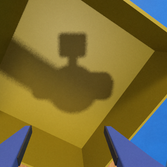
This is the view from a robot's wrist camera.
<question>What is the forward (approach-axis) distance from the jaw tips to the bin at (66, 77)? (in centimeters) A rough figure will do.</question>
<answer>15 centimeters</answer>
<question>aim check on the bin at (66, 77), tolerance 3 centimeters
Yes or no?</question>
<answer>yes</answer>
